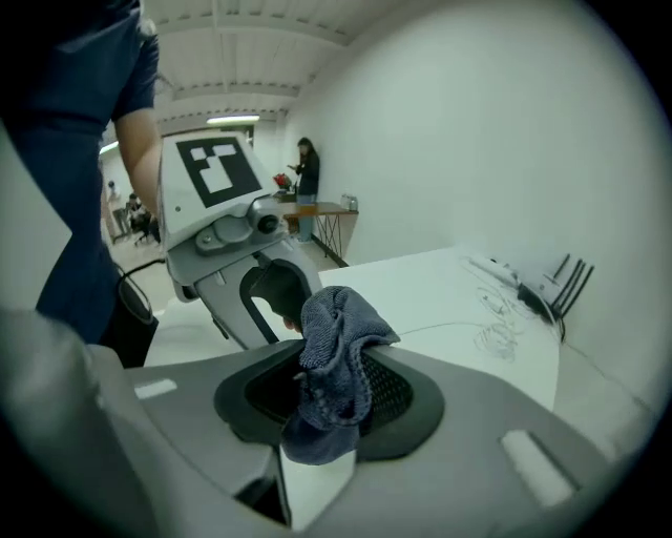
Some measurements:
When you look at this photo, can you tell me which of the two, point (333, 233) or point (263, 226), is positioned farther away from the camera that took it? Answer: point (333, 233)
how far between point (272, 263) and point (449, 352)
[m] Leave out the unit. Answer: 0.331
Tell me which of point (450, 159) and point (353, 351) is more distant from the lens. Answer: point (450, 159)
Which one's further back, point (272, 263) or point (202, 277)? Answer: point (272, 263)
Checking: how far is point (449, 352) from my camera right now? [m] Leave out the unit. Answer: 0.232
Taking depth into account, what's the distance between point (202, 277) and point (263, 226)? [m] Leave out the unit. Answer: 0.060
